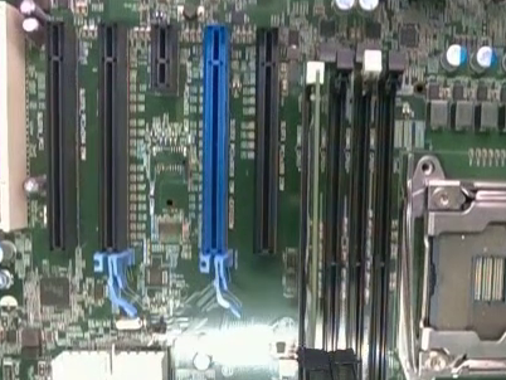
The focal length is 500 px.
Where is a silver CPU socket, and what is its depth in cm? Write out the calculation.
Location: (495, 279)
Edges: (491, 375), (494, 181)
Size in pixels = √((494 - 491)² + (375 - 181)²) = 194 px
True size ≈ 8.3 cm
Distance from the camera = focal length · true size / size in pixels = 500 · 8.3 / 194 = 21.4 cm
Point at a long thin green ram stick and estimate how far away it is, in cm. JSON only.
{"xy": [311, 217], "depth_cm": 20.8}
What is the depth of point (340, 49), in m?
0.187
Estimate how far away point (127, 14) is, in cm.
19.9
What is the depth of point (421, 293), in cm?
21.1
